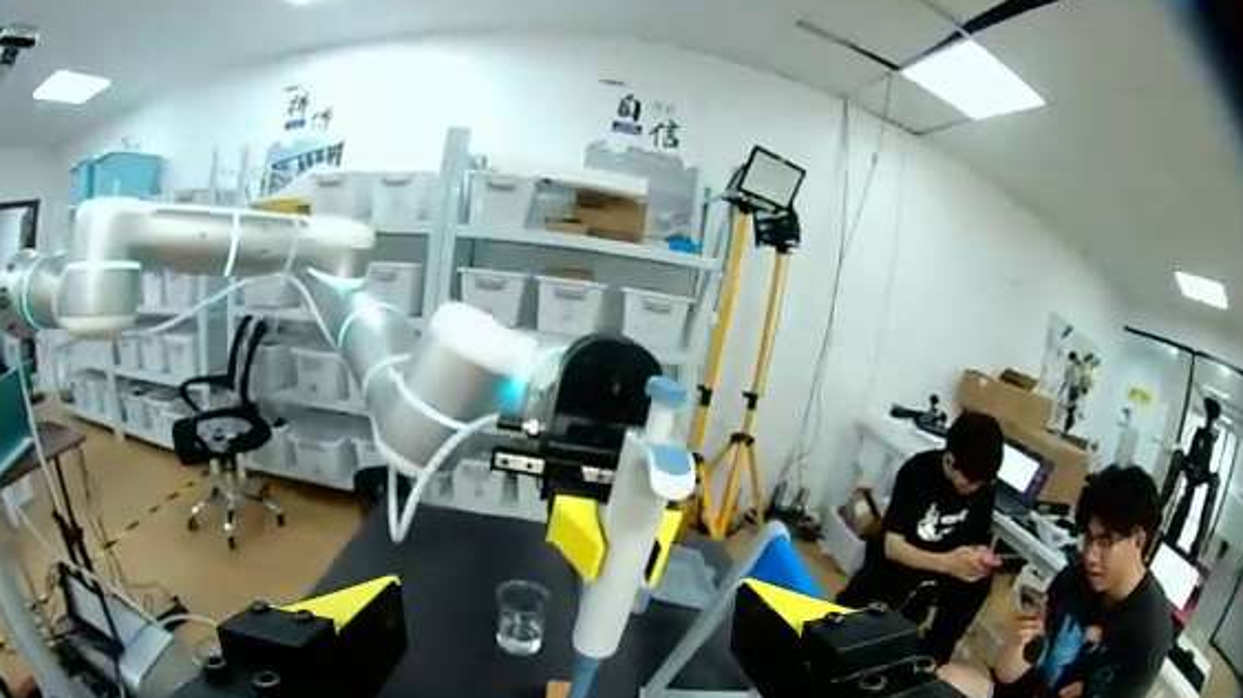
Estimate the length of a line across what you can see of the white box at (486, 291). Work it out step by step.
Physical size ≈ 26.0 cm
Endpoints: (463, 286), (523, 301)
Size in the image = √((523 - 463)² + (301 - 286)²) = 62 px
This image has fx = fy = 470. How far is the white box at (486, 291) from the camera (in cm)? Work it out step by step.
Depth = focal length · physical size / size in the image = 470 · 26.0 / 62 = 197.1 cm
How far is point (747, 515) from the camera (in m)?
2.607
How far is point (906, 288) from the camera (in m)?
2.267
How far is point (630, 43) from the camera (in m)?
1.926
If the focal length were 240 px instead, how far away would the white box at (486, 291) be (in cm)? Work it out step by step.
Depth = focal length · physical size / size in the image = 240 · 26.0 / 62 = 100.6 cm
